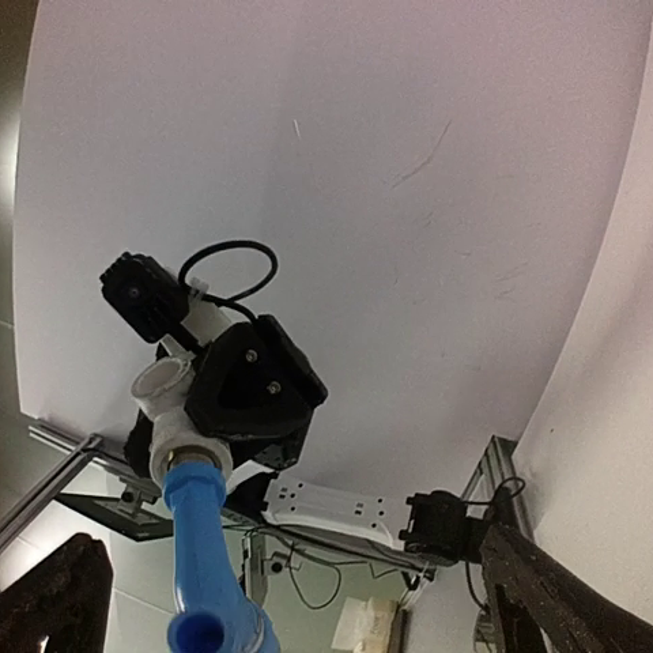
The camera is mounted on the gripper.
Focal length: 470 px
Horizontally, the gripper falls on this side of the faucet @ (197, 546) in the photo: right
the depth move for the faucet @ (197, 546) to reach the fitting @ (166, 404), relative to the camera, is farther
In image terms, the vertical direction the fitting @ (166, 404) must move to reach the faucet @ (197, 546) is down.
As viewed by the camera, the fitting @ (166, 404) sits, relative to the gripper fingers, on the left.
